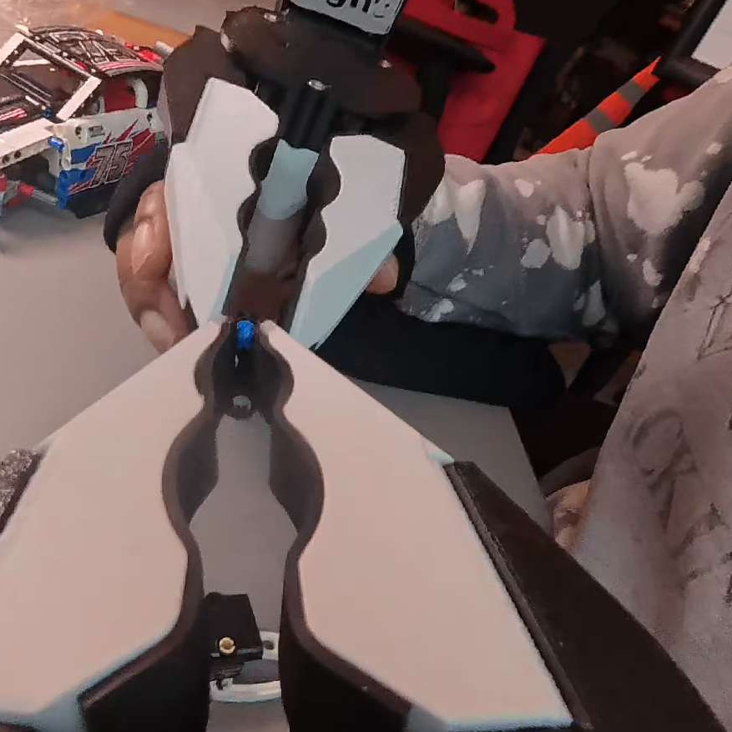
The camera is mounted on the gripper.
I'd like to know which is nearer the camera: the part-built toy car at (10,132) or the small blue pin at (243,333).
The small blue pin.

Which is closer to the camera if you compare the spot at (414,589) and the spot at (428,381)?
The spot at (414,589).

I'm checking: the spot at (526,581) further than 0.2m from the camera?
Nope.

Is it the spot at (728,113) or the spot at (247,421) that's farther from the camera?
The spot at (728,113).

